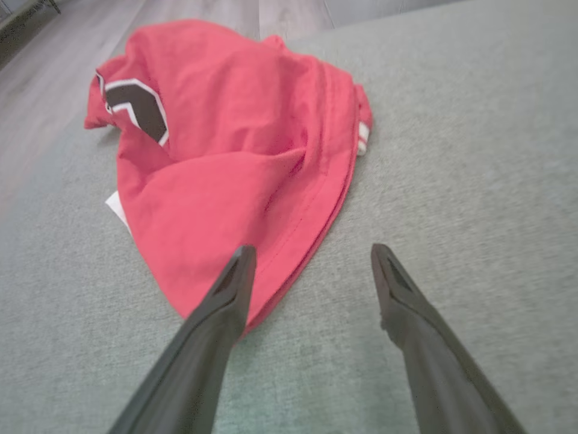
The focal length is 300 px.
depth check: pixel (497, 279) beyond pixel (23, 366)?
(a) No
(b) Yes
a
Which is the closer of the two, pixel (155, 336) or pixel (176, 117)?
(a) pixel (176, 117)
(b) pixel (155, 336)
b
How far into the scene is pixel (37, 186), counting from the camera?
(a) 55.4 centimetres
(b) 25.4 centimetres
b
